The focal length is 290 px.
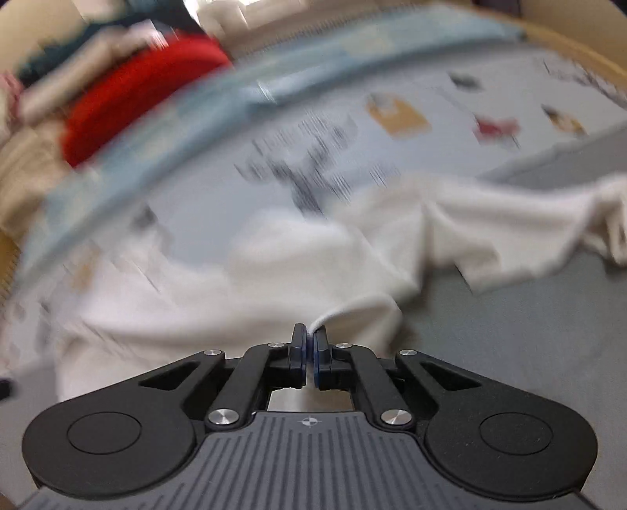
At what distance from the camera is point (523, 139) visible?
0.272 meters

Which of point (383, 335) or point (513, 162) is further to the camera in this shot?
point (513, 162)

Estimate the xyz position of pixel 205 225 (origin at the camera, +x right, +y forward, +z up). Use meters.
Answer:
(-0.145, 0.384, 0.052)

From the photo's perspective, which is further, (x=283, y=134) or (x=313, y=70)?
(x=313, y=70)

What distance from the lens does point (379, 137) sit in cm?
36.1

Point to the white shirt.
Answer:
(345, 310)

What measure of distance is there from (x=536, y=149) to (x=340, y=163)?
25.4 cm

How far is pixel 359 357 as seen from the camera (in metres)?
0.090

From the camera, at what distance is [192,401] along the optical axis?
6.4cm

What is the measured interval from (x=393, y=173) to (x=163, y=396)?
1.025 ft

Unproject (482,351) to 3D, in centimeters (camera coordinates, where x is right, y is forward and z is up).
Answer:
(12.1, 17.7, -6.2)

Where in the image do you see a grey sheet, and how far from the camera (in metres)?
[509, 353], 0.167 metres

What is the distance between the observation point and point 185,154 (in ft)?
1.836

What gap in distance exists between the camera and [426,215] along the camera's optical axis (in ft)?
0.636

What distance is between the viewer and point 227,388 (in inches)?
2.71

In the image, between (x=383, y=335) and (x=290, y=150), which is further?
(x=290, y=150)

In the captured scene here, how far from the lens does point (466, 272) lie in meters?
0.212

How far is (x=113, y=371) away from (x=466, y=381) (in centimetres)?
34.2
